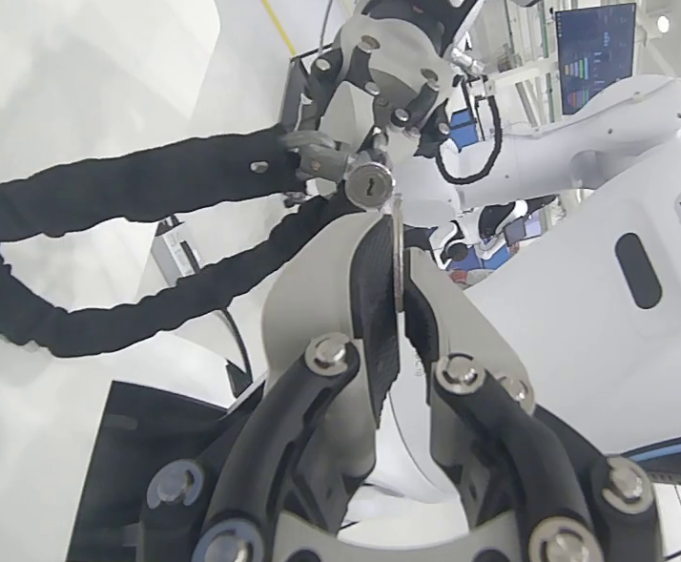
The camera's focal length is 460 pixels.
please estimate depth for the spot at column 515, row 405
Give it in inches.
3.1 in.

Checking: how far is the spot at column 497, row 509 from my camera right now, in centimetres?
7.6 cm.

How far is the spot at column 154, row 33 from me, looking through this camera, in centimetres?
49.7 cm.

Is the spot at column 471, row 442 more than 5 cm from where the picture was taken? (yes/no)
Yes.

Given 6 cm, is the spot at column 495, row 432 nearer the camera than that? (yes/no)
No.

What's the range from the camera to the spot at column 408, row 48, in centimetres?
26.2 cm.

